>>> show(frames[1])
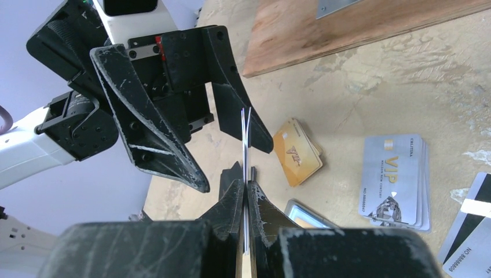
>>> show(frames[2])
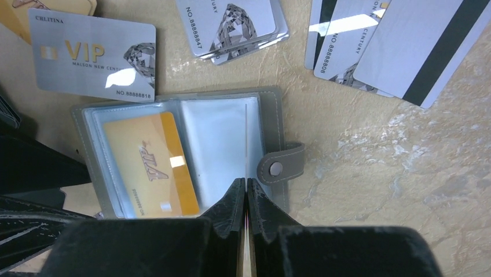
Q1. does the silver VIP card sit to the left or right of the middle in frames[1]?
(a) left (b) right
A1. (b) right

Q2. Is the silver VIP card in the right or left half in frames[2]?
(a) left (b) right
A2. (a) left

